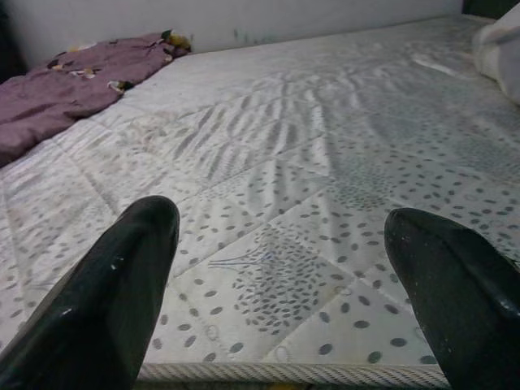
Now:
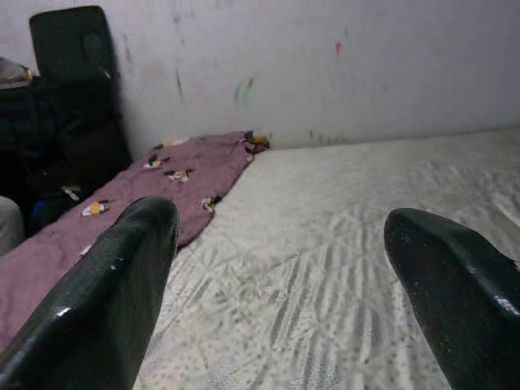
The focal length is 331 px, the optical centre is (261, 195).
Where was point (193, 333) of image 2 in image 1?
[82, 168]
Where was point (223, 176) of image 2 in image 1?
[135, 69]
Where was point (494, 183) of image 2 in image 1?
[414, 47]
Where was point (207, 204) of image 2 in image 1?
[114, 86]
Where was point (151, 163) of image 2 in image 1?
[50, 67]
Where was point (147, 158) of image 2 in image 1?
[46, 64]
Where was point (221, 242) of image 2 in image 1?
[127, 110]
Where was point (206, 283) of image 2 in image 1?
[105, 136]
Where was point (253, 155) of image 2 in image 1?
[172, 58]
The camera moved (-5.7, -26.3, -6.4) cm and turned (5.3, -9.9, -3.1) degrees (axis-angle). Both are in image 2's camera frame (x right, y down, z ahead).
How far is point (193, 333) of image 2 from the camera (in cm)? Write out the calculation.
Same point in image 1: (82, 168)
Lens distortion: small
With the camera's turn undone = (82, 168) rotated by (-5.3, 9.9, 3.1) degrees = (152, 192)
Parallax in y = 192 - 333 = -141 px
Pixels from centre = 192 - 195 = -3 px
Depth = (focal length * move down - pixels from centre * move ahead) / parallax = (331 * (-26.3) - (-3) * (-6.4)) / (-141) = (-8705.3 - 19.2) / (-141) = -8724.5 / (-141) = 61.9 cm
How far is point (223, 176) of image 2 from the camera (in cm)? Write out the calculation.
Same point in image 1: (135, 69)
Lens distortion: small
With the camera's turn undone = (135, 69) rotated by (-5.3, 9.9, 3.1) degrees = (205, 103)
Parallax in y = 103 - 176 = -73 px
Pixels from centre = 103 - 195 = -92 px
Depth = (focal length * move down - pixels from centre * move ahead) / parallax = (331 * (-26.3) - (-92) * (-6.4)) / (-73) = (-8705.3 - 588.8) / (-73) = -9294.1 / (-73) = 127.3 cm
